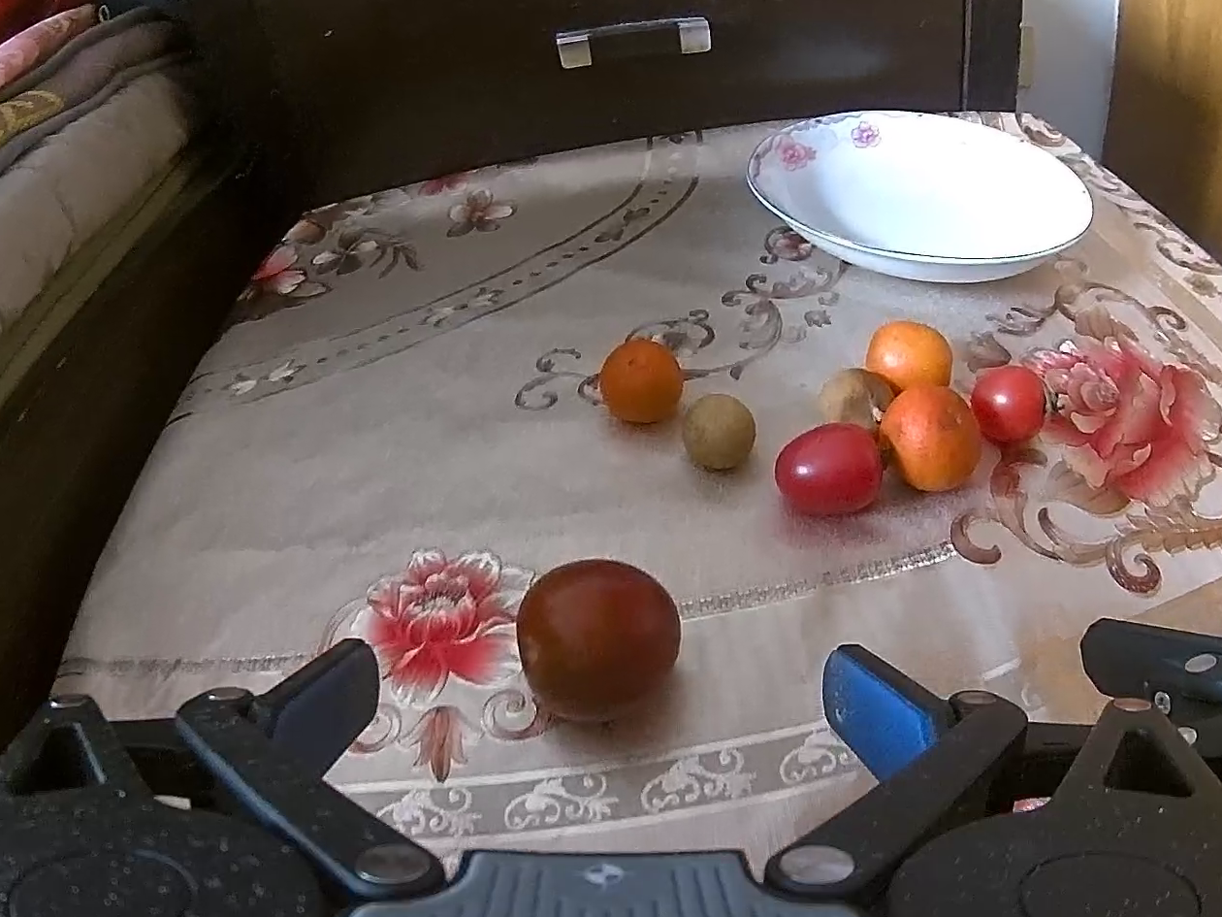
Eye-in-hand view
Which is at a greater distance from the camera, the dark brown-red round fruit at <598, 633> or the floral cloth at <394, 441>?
That would be the floral cloth.

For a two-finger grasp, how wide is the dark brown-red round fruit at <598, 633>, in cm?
That'd be about 4.0 cm.

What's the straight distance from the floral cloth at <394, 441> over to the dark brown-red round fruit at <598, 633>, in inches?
~5.8 in

